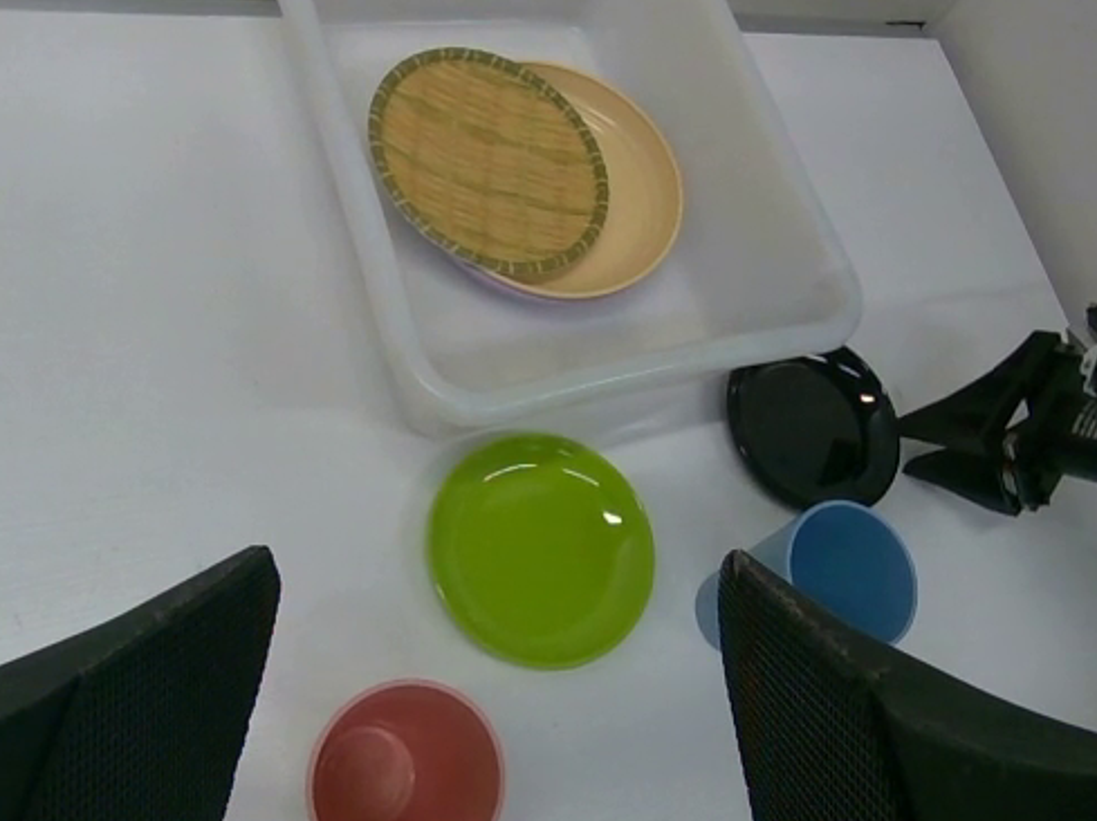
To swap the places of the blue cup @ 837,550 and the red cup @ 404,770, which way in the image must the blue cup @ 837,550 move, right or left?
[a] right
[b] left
b

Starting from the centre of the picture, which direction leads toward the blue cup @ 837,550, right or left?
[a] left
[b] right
b

